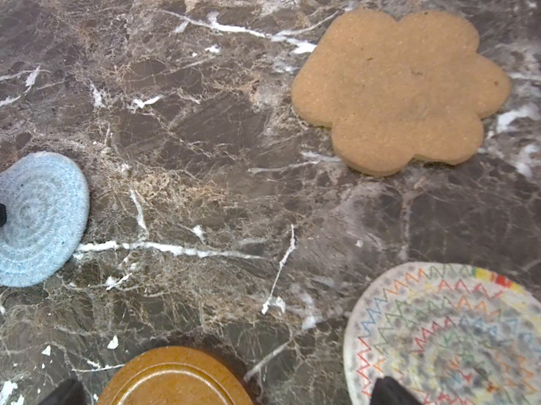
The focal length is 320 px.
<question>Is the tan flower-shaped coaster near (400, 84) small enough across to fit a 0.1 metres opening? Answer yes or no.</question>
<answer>No</answer>
